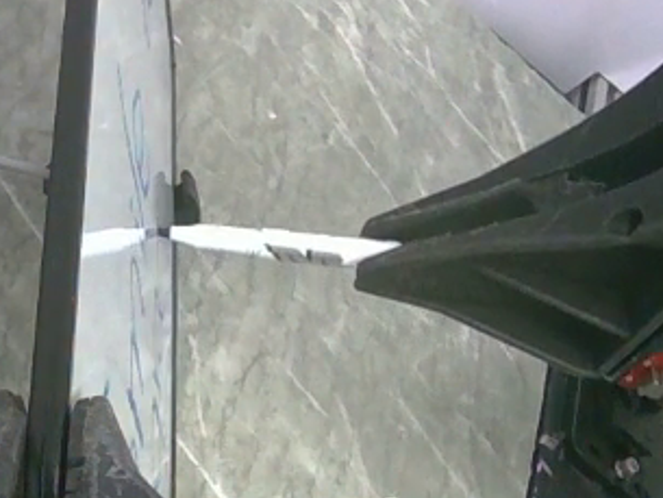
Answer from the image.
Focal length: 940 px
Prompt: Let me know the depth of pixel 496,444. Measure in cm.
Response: Close to 50.6 centimeters.

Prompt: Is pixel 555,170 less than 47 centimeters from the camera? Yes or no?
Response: yes

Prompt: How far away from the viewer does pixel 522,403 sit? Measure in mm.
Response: 537 millimeters, roughly.

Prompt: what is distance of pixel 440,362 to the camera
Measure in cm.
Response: The camera is 51.0 centimeters from pixel 440,362.

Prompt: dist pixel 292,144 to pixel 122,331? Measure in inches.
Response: Looks like 13.3 inches.

